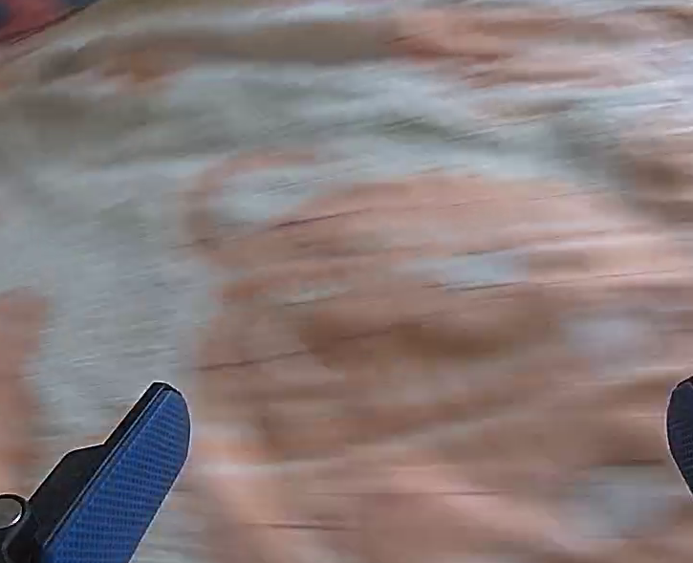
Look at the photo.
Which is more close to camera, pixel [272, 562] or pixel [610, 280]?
Pixel [272, 562]
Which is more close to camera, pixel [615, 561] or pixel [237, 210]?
Pixel [615, 561]
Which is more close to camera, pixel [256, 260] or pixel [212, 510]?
Pixel [212, 510]
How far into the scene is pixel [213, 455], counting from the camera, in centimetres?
20.2 centimetres
